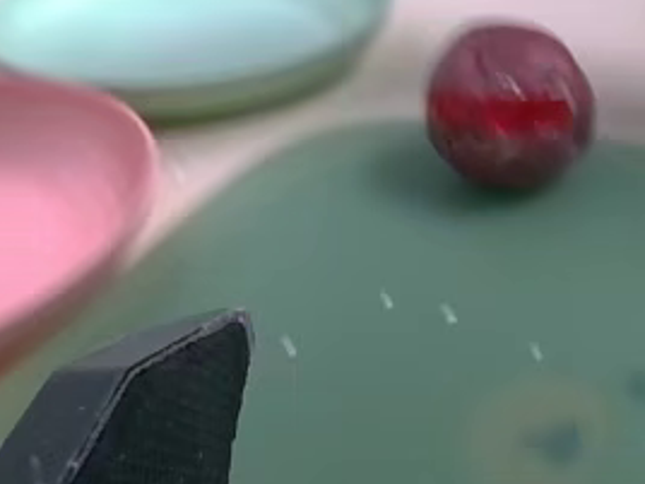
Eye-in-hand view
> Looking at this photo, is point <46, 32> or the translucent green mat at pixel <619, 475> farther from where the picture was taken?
Point <46, 32>
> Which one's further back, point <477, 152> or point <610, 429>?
Point <477, 152>
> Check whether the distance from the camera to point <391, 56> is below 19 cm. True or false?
False
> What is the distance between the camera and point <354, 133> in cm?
38.9 cm
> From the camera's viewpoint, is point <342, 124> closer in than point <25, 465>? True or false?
False
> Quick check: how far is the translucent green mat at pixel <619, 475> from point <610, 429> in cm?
1.6 cm
